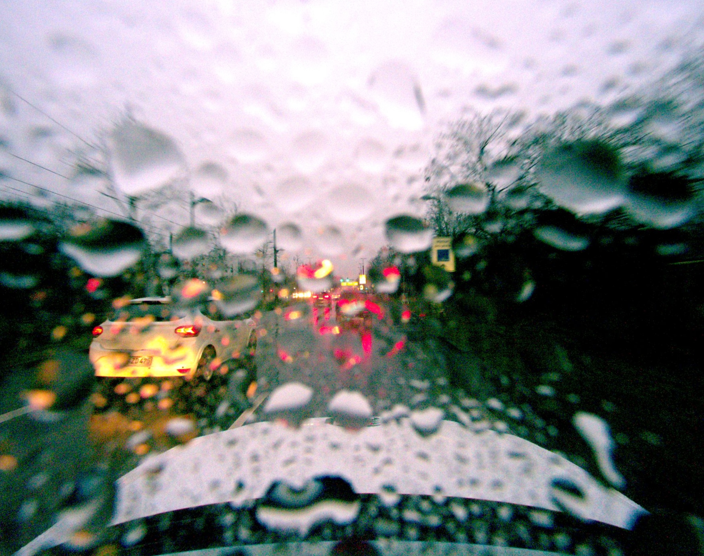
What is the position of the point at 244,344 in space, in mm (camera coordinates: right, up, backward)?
(-2382, -1462, -7318)

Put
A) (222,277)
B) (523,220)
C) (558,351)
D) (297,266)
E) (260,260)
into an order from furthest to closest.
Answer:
(297,266), (260,260), (222,277), (523,220), (558,351)

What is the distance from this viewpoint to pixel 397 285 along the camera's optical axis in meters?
17.0

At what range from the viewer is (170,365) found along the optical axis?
4456 mm

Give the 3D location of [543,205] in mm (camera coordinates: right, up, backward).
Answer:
(9956, 3691, -17760)

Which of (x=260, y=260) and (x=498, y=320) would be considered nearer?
(x=498, y=320)

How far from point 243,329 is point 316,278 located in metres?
70.4

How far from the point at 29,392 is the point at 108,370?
965 millimetres

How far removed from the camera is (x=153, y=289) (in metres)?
4.87

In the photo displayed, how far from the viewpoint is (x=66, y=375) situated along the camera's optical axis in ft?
13.9

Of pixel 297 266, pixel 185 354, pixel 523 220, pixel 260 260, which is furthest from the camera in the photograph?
pixel 297 266

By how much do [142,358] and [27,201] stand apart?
7692 millimetres

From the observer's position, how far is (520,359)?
256 inches

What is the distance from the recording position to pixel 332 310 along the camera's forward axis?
1608 centimetres

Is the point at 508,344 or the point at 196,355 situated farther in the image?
the point at 508,344

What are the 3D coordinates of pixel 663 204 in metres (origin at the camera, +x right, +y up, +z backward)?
(9.09, 2.10, -9.98)

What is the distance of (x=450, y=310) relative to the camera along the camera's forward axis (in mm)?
20078

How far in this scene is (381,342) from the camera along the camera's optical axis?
15.9 meters

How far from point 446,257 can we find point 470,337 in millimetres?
7557

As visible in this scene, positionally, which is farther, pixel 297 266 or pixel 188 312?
pixel 297 266

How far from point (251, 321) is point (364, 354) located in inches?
365

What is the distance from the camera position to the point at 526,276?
761 inches

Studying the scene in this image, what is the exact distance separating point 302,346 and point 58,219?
22508mm
